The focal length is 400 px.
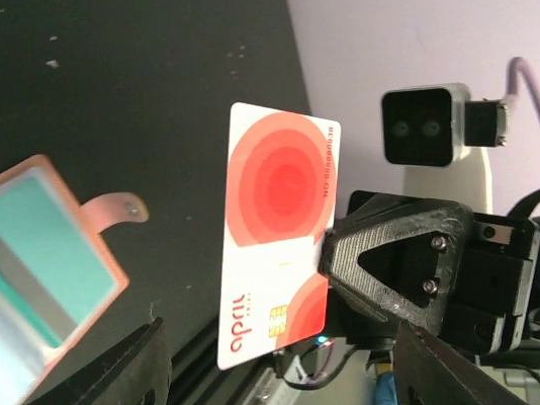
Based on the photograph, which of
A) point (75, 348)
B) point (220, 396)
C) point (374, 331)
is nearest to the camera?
point (75, 348)

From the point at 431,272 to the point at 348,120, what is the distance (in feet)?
1.98

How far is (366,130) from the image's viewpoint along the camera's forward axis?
2.437ft

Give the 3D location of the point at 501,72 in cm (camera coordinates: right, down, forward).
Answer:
(37.7, -21.2, 63.5)

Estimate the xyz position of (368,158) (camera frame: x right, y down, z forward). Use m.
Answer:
(0.188, -0.083, 0.754)

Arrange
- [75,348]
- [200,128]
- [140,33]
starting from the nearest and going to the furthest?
1. [75,348]
2. [140,33]
3. [200,128]

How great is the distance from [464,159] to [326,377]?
1.510 feet

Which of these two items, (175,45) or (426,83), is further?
(426,83)

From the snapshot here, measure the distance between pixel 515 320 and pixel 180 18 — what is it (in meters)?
0.37

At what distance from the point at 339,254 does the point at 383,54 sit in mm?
640

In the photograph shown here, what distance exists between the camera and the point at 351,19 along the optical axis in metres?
0.71

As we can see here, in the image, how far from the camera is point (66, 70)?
0.27 metres

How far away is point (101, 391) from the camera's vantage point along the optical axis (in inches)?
2.46

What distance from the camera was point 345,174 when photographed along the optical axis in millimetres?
779

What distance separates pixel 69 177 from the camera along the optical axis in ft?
0.84

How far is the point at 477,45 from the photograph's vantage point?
0.64m

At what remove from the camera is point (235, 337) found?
131 millimetres

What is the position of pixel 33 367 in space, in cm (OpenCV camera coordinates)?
(-12.6, 8.8, 21.2)

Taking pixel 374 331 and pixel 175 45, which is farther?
pixel 374 331

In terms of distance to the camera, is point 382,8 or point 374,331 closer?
point 374,331

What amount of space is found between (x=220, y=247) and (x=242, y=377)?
0.435 ft

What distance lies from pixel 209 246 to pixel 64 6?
0.22 metres

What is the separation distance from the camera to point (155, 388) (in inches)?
3.35
